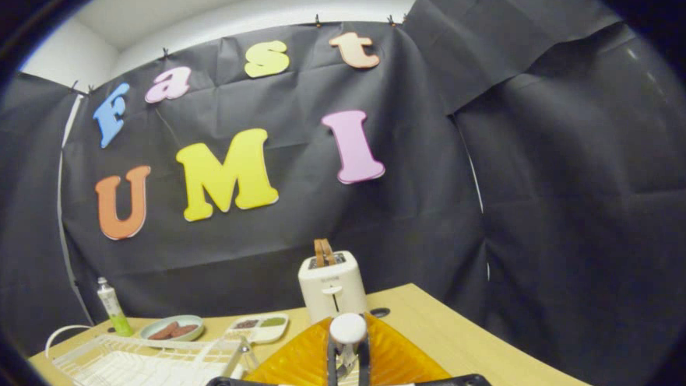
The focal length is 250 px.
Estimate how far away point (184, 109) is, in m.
0.721
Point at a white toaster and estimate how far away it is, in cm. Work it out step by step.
Location: (332, 289)
Edge pixels: (302, 292), (360, 279)
Size in the image = √((360 − 302)² + (292 − 279)²) = 59 px
Actual size ≈ 11.4 cm
Depth = focal length × actual size / size in the image = 250 × 11.4 / 59 = 48.3 cm
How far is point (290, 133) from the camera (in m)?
0.799
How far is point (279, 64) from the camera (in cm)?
79.9
